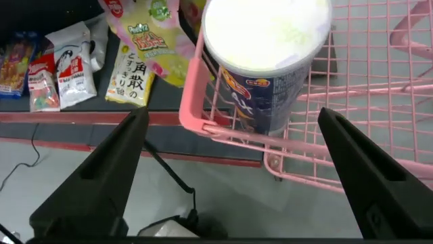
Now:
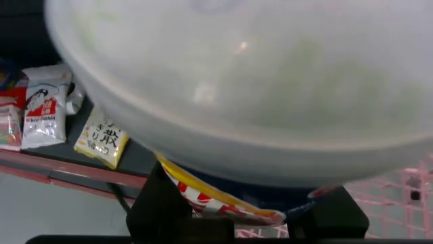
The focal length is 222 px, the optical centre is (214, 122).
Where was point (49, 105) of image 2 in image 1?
[76, 63]
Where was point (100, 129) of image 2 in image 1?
[125, 76]
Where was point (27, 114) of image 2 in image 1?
[59, 76]
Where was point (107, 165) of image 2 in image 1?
[138, 107]
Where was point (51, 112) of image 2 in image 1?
[79, 69]
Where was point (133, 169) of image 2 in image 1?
[162, 106]
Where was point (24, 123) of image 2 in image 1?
[58, 85]
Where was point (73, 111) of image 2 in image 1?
[98, 66]
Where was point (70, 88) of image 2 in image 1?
[91, 46]
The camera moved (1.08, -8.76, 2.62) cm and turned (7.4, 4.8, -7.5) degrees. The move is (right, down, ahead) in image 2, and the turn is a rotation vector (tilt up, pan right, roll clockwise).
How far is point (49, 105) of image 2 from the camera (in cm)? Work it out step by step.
Same point in image 1: (76, 63)
Lens distortion: small
Corrected for the turn = (76, 63) rotated by (-7.4, -4.8, 7.5) degrees = (61, 71)
Shift in y = 71 - 105 = -34 px
Pixels from centre = 71 - 122 = -51 px
Depth = (focal length · move down - pixels from centre · move ahead) / shift = (222 · (-8.76) - (-51) · 2.62) / (-34) = (-1944.72 - (-133.62)) / (-34) = -1811.1 / (-34) = 53.3 cm
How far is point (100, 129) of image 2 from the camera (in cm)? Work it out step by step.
Same point in image 1: (125, 76)
Lens distortion: small
Corrected for the turn = (125, 76) rotated by (-7.4, -4.8, 7.5) degrees = (110, 92)
Shift in y = 92 - 129 = -37 px
Pixels from centre = 92 - 122 = -30 px
Depth = (focal length · move down - pixels from centre · move ahead) / shift = (222 · (-8.76) - (-30) · 2.62) / (-37) = (-1944.72 - (-78.6)) / (-37) = -1866.12 / (-37) = 50.4 cm
